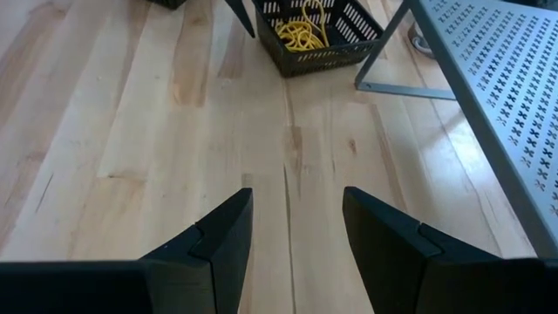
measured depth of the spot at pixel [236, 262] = 3.1 in
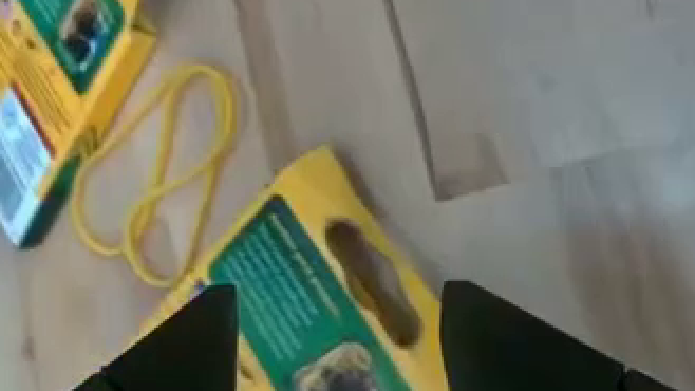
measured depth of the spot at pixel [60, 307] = 9.3 in
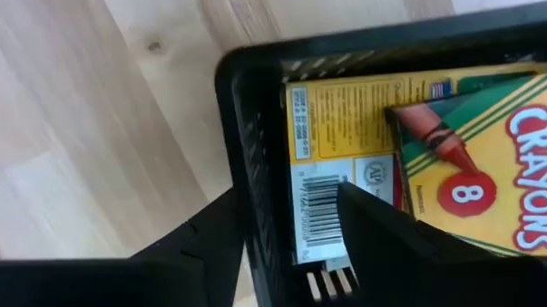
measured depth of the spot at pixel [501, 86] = 3.6 in
